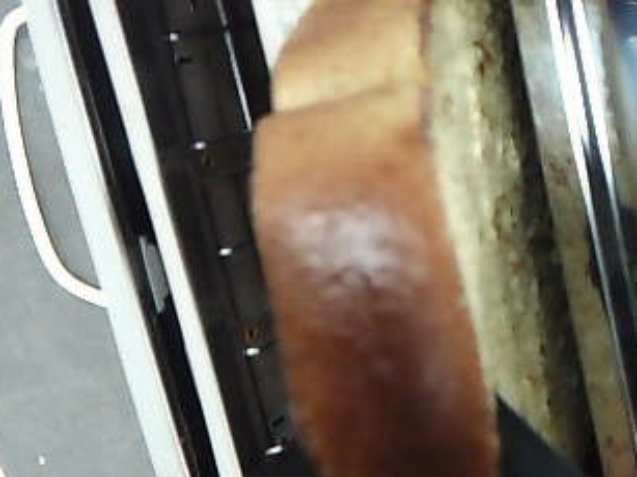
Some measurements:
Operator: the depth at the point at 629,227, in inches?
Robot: 5.6
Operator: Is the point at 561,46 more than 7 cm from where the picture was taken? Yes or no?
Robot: Yes
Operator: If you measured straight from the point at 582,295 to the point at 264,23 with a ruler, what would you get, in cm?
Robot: 7.8
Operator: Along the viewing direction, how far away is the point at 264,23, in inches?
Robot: 7.0
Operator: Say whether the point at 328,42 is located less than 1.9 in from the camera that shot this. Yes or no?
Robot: No
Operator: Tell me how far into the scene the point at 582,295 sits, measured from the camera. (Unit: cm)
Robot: 15.0
